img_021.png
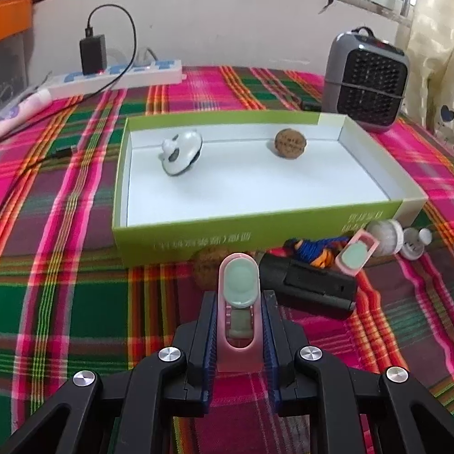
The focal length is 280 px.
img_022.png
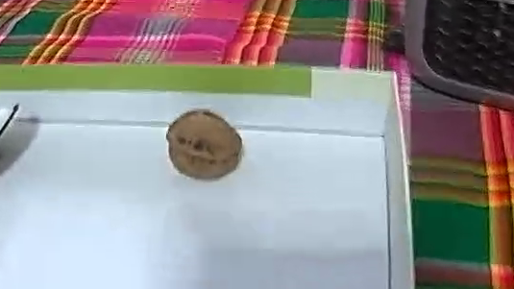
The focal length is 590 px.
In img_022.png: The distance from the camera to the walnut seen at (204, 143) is 246 mm.
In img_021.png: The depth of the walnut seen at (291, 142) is 256 mm.
